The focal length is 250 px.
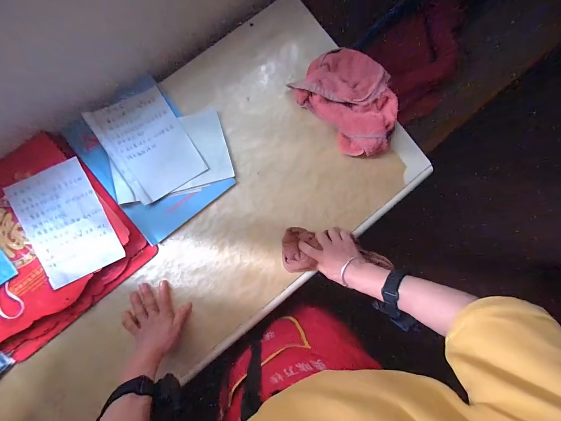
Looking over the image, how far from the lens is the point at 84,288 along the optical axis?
0.475 meters

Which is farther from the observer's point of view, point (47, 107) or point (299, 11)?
point (299, 11)

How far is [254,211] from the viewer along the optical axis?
0.532 m

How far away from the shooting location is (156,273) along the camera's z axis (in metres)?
0.511

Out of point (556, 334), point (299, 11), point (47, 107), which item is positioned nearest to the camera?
point (556, 334)

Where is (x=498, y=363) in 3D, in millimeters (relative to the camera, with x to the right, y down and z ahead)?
(204, 142, 235)

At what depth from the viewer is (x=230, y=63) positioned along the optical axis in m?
0.541

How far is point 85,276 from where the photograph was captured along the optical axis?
0.472 meters

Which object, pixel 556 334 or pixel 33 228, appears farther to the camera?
pixel 33 228

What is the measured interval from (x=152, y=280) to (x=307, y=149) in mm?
419

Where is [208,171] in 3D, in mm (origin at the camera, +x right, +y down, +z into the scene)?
(-147, -80, 516)

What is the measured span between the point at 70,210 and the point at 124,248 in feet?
0.388

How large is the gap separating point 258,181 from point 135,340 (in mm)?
390

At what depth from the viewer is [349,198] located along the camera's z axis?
0.550 m

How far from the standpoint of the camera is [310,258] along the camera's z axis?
1.658 ft

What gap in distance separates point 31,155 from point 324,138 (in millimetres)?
564

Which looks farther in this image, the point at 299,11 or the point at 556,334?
the point at 299,11

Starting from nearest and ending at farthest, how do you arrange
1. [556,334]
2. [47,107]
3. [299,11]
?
1. [556,334]
2. [47,107]
3. [299,11]

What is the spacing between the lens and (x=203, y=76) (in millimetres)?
533

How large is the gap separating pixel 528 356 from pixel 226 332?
0.457 meters

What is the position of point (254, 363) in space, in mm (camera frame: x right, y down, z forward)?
(-44, 268, 440)

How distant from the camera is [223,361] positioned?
486 mm

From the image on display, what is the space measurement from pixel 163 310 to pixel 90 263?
161mm
